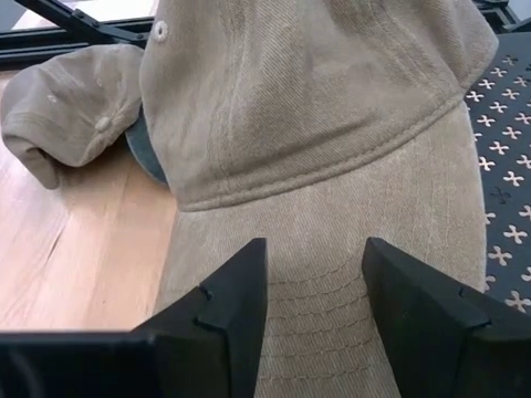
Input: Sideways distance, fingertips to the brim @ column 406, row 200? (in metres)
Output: 0.034 m to the right, approximately.
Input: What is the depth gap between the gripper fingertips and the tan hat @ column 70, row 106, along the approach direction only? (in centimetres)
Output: Looks like 24.6 cm.
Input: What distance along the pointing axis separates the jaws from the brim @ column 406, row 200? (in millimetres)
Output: Looks like 20 mm.
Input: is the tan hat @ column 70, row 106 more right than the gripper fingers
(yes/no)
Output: no
